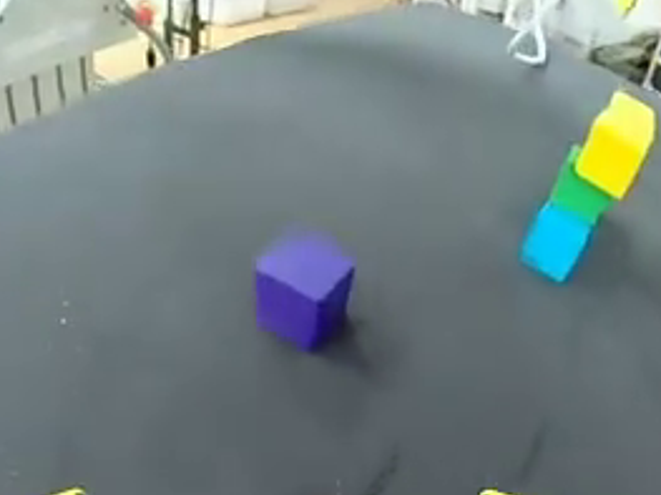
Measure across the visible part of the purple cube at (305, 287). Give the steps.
True size ≈ 4.6 cm
Endpoints: (305, 234), (305, 348)
Size in the image = 348 − 234 = 114 px
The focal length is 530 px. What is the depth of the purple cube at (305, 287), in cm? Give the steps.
Depth = focal length × true size ÷ size in the image = 530 × 4.6 ÷ 114 = 21.4 cm
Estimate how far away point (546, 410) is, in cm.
20.7
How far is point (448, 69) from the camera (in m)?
0.494
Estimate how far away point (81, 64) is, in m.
0.619
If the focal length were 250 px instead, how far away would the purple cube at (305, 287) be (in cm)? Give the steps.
Depth = focal length × true size ÷ size in the image = 250 × 4.6 ÷ 114 = 10.1 cm
